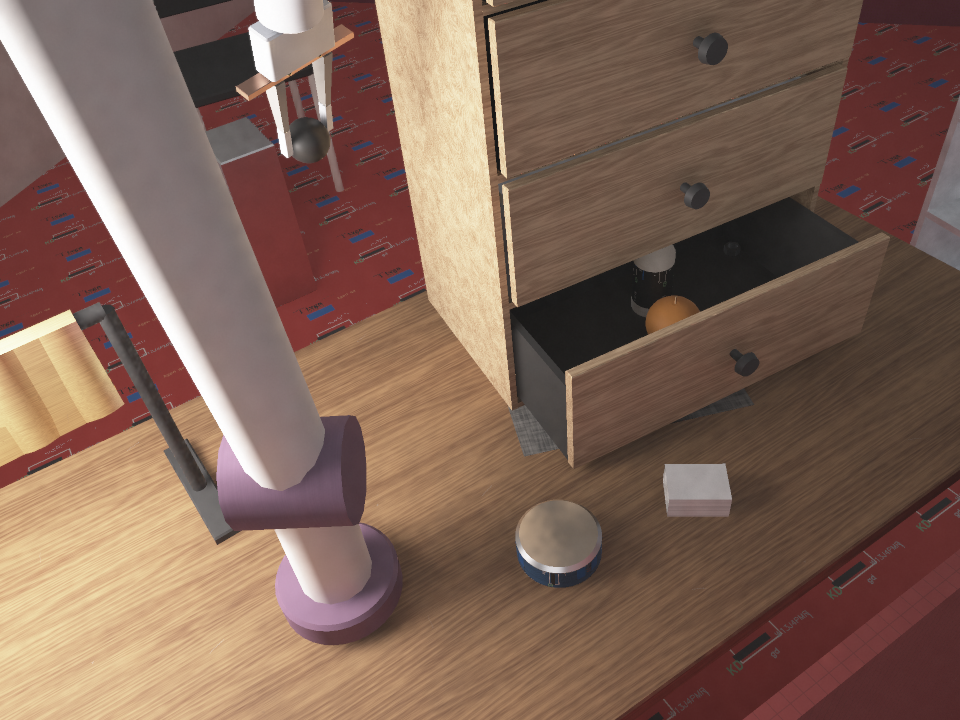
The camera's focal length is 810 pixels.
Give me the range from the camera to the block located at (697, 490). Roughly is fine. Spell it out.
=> Eighty-two centimetres
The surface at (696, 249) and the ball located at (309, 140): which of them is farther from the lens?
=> The surface at (696, 249)
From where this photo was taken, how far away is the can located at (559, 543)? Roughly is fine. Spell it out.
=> Seventy-eight centimetres
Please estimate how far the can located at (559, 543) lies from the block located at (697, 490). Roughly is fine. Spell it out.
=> Fifteen centimetres
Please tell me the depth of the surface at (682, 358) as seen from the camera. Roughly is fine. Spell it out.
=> Eighty-five centimetres
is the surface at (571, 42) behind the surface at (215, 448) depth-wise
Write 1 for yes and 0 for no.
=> 0
